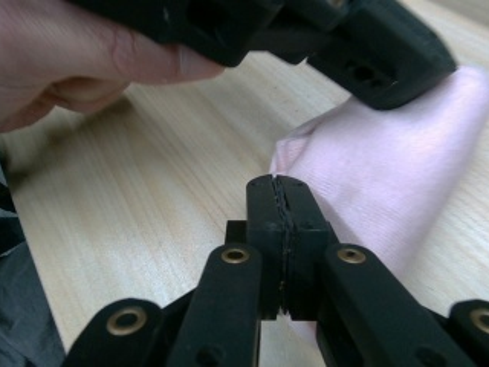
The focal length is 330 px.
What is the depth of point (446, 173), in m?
0.096
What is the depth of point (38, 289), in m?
0.196
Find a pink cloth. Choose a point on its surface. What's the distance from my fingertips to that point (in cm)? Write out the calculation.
Where the fingertips would meet: at (271, 202), depth ≈ 11.2 cm
Pink cloth: at (379, 161), depth ≈ 9.9 cm
Ahead = object depth - fingertip depth = 9.9 - 11.2 = -1.3 cm
Right of the fingertips ≈ 3.1 cm
Down from the fingertips ≈ -1.3 cm
Distance = sqrt(ahead^2 + right^2 + down^2) = sqrt((-1.3)^2 + 3.1^2 + (-1.3)^2) = 3.6 cm
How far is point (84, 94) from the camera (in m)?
0.122
